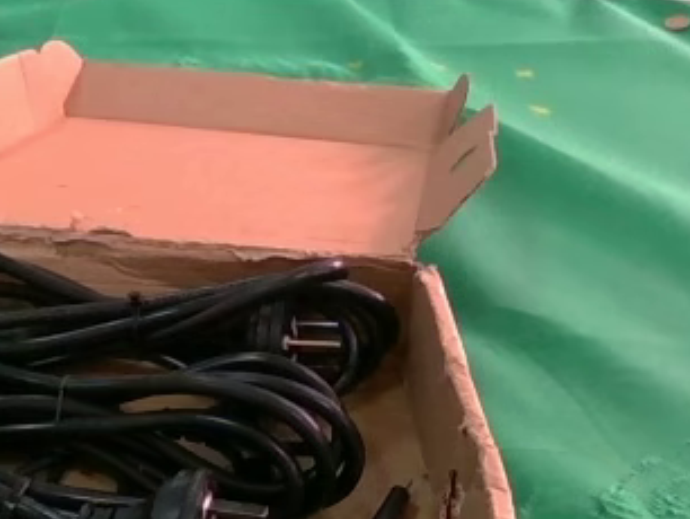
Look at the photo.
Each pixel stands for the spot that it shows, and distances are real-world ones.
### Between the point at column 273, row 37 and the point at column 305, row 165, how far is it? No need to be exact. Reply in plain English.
Taking depth into account, the point at column 305, row 165 and the point at column 273, row 37 are 189mm apart.

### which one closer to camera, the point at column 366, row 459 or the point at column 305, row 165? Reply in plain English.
Of the point at column 305, row 165 and the point at column 366, row 459, the one nearer the lens is the point at column 366, row 459.

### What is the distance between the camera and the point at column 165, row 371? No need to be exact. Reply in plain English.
The estimated depth of the point at column 165, row 371 from the camera is 324mm.

